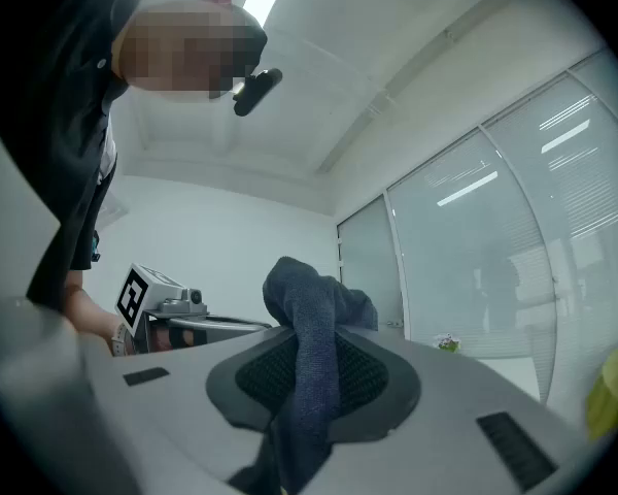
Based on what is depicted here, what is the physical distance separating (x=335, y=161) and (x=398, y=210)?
159.7 centimetres

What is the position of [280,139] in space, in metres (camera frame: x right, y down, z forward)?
(-0.431, -1.605, 2.035)

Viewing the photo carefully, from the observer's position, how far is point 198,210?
156.1cm

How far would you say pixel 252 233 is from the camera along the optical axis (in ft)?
5.73

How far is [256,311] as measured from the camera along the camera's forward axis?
4.925 feet

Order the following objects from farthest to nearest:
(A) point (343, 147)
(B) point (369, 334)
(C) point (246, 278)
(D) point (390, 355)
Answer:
(A) point (343, 147), (C) point (246, 278), (B) point (369, 334), (D) point (390, 355)

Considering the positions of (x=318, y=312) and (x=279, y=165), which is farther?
(x=279, y=165)

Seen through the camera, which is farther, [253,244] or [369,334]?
[253,244]

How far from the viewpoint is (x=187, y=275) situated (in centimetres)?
133.7

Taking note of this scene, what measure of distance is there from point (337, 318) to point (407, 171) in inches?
63.32

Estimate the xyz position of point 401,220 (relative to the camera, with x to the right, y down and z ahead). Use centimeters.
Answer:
(84.5, -25.1, 128.7)

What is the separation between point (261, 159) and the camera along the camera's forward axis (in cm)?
215.6

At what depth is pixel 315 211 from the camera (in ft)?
7.32

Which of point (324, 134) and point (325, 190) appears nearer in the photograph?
point (324, 134)

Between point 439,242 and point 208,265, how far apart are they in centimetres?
207.6

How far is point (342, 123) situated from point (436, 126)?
112.0 cm

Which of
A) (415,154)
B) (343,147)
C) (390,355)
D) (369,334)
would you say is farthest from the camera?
(343,147)

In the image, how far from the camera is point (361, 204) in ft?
5.83

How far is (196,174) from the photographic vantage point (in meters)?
1.69

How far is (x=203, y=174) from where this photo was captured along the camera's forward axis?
1.73 meters

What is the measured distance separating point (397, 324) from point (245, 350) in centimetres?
145.7

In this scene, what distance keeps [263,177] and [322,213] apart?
101.2 cm

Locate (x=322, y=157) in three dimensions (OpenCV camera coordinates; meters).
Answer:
(0.207, -1.385, 2.184)
